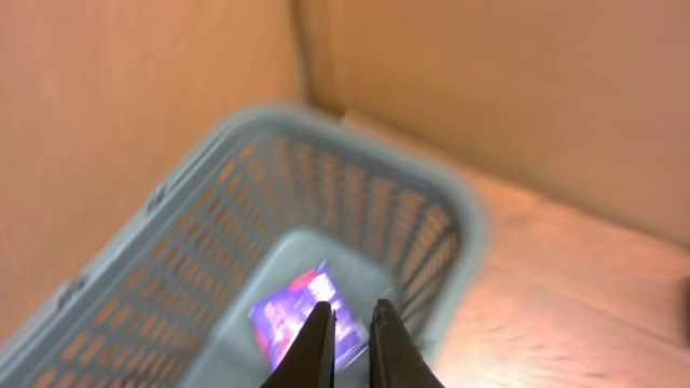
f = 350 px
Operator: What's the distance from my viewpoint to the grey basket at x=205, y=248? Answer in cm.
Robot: I'd say 42.2 centimeters.
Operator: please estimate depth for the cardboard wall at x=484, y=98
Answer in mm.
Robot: I'd say 559 millimeters.
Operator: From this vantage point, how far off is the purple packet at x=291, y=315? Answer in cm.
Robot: Roughly 46.7 centimeters.
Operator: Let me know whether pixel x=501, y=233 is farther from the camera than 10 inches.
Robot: Yes.
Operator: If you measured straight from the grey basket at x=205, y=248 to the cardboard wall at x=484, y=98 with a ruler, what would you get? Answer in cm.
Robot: 46.9 centimeters
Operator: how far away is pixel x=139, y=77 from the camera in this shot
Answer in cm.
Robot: About 42.6 centimeters.
